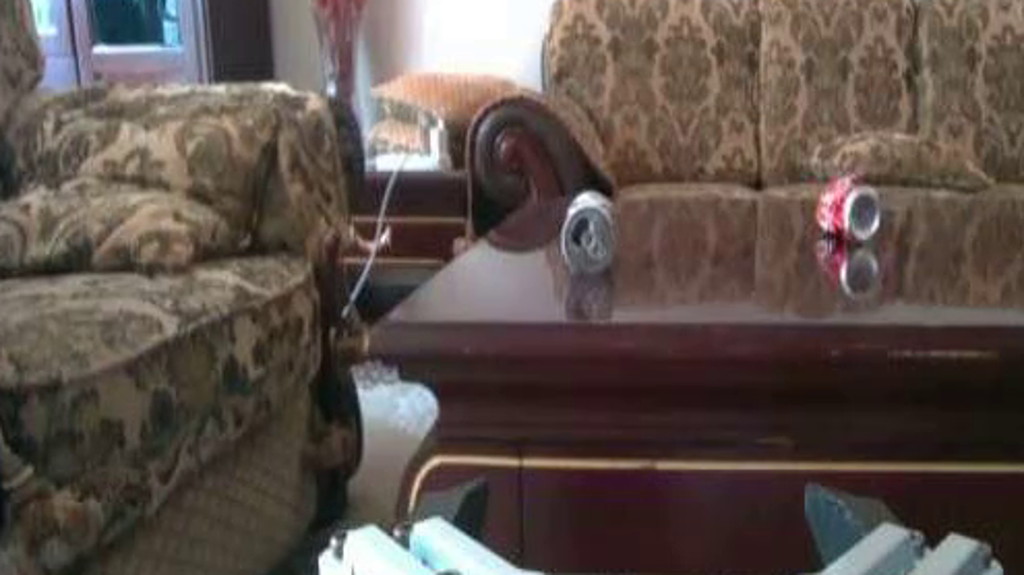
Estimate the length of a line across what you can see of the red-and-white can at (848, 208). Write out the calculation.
Physical size ≈ 8.5 cm
Edge pixels: (819, 198), (880, 219)
Size in the image = √((880 − 819)² + (219 − 198)²) = 65 px
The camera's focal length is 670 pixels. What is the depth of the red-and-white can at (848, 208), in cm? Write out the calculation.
Distance = focal length × physical size ÷ size in the image = 670 × 8.5 ÷ 65 = 87.6 cm
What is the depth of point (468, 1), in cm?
263.4
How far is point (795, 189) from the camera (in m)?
2.126
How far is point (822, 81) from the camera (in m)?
2.300
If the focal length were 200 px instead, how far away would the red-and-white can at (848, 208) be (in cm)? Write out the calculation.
Distance = focal length × physical size ÷ size in the image = 200 × 8.5 ÷ 65 = 26.2 cm
